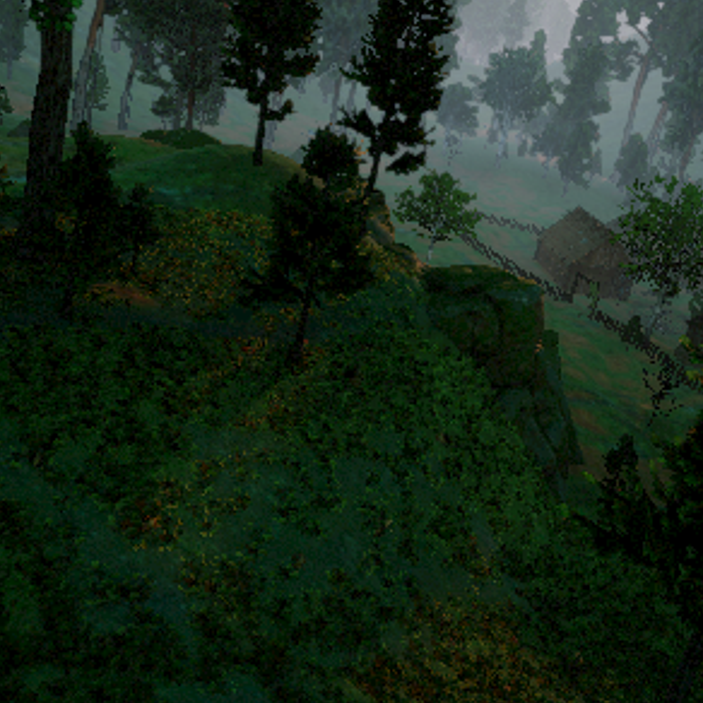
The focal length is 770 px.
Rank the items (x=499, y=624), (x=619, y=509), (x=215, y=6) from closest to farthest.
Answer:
(x=619, y=509) < (x=499, y=624) < (x=215, y=6)

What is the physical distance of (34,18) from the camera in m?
11.3

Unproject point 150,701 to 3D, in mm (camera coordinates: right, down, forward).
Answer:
(-3851, 6824, 16438)

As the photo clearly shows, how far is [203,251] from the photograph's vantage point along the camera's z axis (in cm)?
3512

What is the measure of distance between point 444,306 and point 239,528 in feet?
51.4

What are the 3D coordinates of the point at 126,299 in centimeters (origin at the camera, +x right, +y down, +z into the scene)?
(-807, -203, 2915)

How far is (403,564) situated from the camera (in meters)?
25.5

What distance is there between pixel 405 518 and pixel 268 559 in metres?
6.26

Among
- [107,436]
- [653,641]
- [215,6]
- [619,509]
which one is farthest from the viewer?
[215,6]

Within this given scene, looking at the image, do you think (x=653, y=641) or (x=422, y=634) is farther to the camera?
(x=653, y=641)

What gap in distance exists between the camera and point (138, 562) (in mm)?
20040

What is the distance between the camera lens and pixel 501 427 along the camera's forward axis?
115 ft

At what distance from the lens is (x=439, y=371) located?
33.1 meters

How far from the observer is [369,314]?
110 ft

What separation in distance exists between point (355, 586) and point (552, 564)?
43.6ft

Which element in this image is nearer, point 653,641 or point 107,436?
point 107,436

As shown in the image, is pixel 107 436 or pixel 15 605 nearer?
pixel 15 605

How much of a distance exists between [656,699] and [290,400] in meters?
15.7

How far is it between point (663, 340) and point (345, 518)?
196 ft

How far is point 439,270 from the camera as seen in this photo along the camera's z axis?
36.6m

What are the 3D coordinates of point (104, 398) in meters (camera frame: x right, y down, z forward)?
(-7.05, 1.25, 23.59)

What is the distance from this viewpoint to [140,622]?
18660 mm

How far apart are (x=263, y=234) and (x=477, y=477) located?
1534cm
